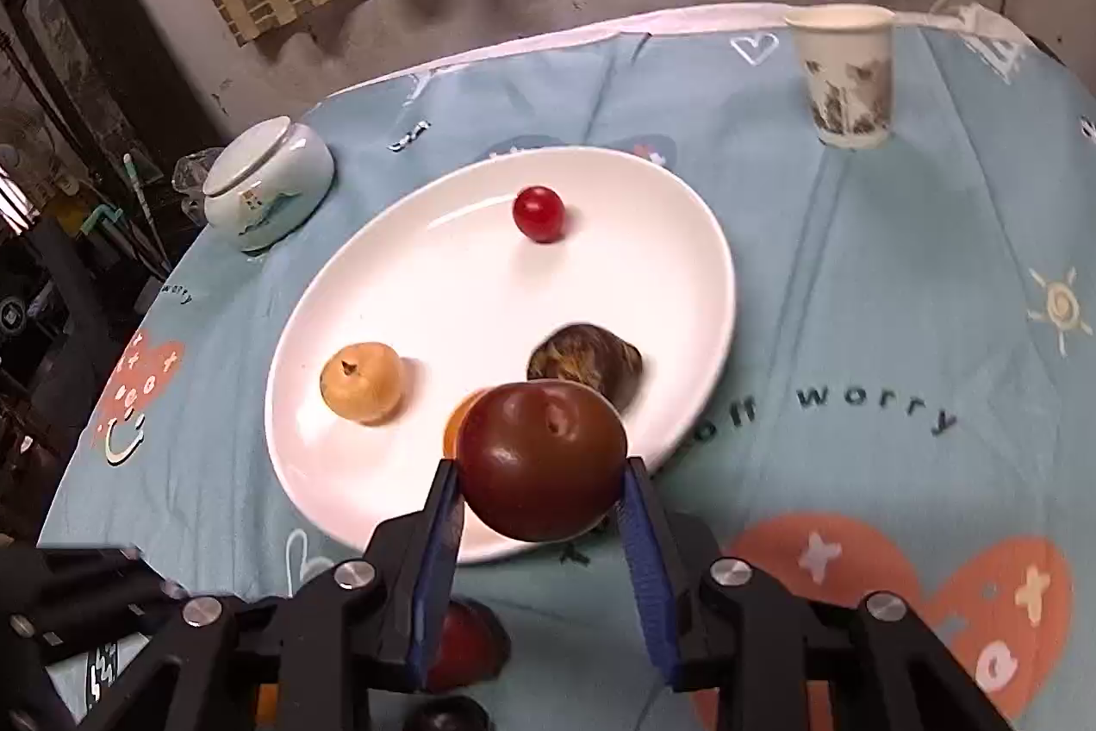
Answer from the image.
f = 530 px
**If you stood in front of the camera looking at it, would the paper cup be on your left? Format: JSON**
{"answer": "yes"}

**Which way in the image would the pale ceramic lidded jar need to slide to cover the cherry tomato at (539, 214), left or right? Format: JSON**
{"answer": "right"}

**Does nudging the brown fruit at (583, 359) toward the right edge of the picture mean closing in on the pale ceramic lidded jar sideways? Format: JSON**
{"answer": "no"}

**If the pale ceramic lidded jar and the paper cup swapped places, would the pale ceramic lidded jar end up closer to the camera than it is now? Format: JSON**
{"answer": "yes"}

**The left gripper takes the dark red plum and the right gripper takes the pale ceramic lidded jar, both held across their width. Which gripper is opened further, left arm or right arm? Format: JSON**
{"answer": "right arm"}

**Suppose I mirror this picture across its horizontal axis. Would the yellowish fruit at (362, 382) then appear on the right or left? Format: JSON**
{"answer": "left"}

